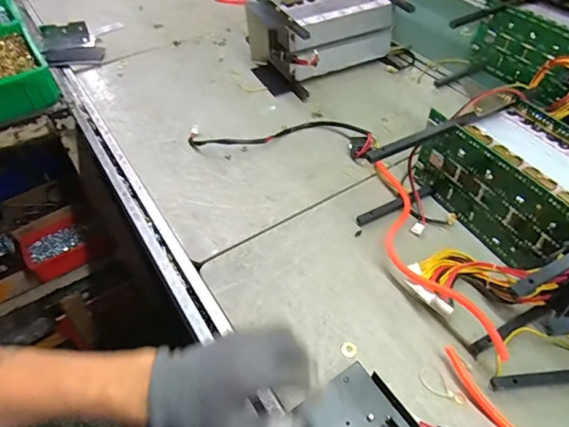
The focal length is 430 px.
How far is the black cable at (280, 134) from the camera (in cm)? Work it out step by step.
Opposite edges: (190, 132), (374, 140)
True span ~ 31.5 cm
Span in the image = sqrt((374 - 190)**2 + (140 - 132)**2) = 184 px
Depth = focal length * true span / span in the image = 430 * 31.5 / 184 = 73.6 cm
